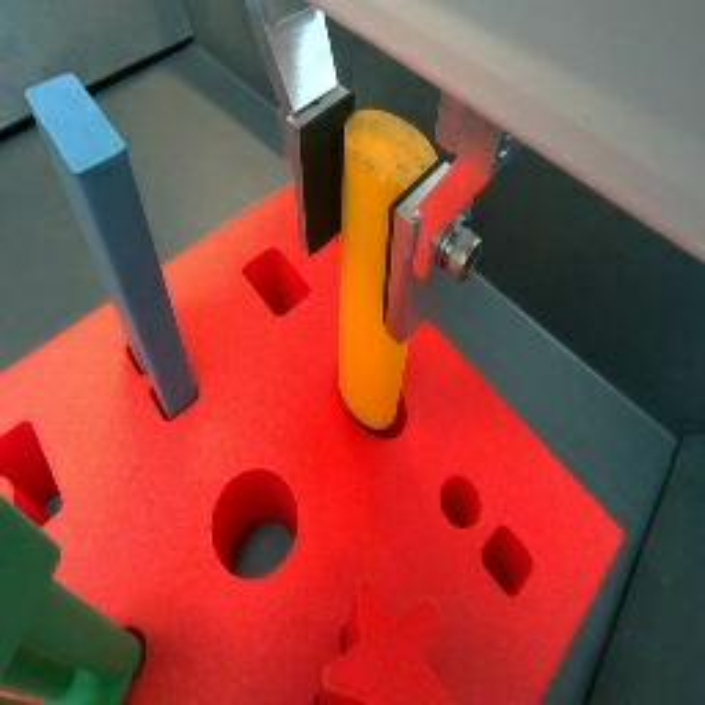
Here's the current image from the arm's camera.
Q: How far into the scene is the point at (133, 488), counting from the camera? Say it as you would aloud.
A: eighteen centimetres
Q: How far from the point at (246, 609) is the point at (282, 304)? Say it as you would aloud.
A: fifteen centimetres
Q: Could you estimate how far the point at (194, 285) is from the camera? Say it as you would aloud.
A: twenty-three centimetres
Q: Work out how far the point at (282, 304) is from the camera's viewpoint. Say it as you would aloud.
A: twenty-eight centimetres
Q: What's the camera depth reading for the point at (246, 609)? Say it as you would aloud.
A: sixteen centimetres
